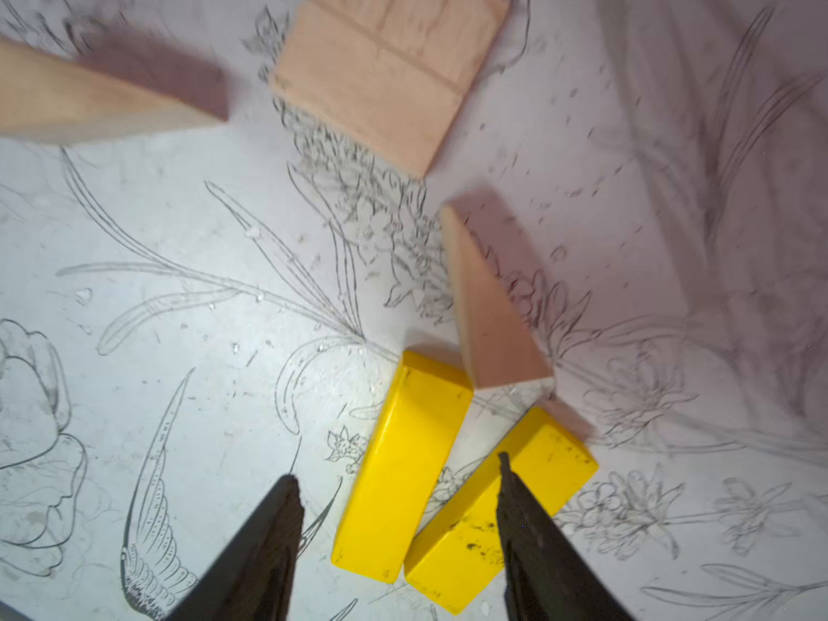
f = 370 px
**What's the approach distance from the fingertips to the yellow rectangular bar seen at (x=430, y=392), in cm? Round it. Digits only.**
5

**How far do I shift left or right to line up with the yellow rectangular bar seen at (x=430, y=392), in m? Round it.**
right by 0.01

